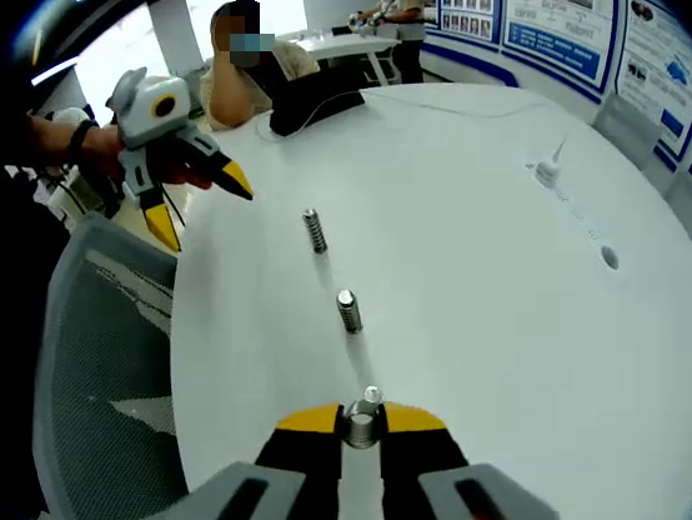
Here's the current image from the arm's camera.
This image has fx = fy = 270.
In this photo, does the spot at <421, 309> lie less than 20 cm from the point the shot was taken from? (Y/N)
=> N
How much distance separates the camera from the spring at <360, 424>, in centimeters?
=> 9.3 cm
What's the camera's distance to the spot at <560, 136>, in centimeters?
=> 44.3 cm
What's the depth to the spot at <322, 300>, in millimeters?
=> 261 mm
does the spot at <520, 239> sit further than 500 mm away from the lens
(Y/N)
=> N
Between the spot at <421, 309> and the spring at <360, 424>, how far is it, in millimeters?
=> 165 mm
